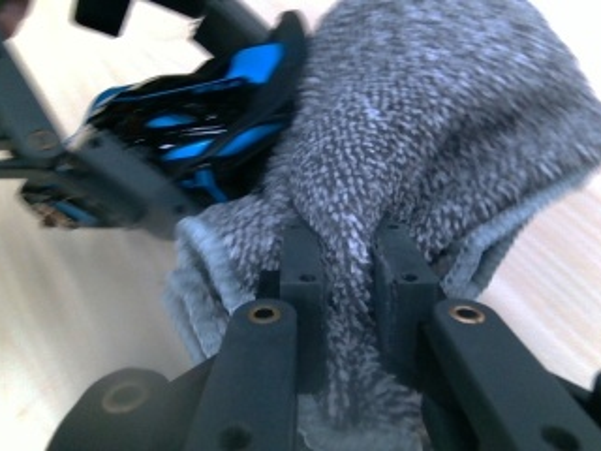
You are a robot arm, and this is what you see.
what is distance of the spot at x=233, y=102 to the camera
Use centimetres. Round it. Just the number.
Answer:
14
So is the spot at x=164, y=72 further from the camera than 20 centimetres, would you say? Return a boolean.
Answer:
True
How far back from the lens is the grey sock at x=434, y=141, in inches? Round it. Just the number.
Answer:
4
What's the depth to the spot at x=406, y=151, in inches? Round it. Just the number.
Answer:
4
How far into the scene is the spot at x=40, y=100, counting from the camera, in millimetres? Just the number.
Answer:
103
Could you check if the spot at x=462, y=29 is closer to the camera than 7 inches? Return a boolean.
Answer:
True
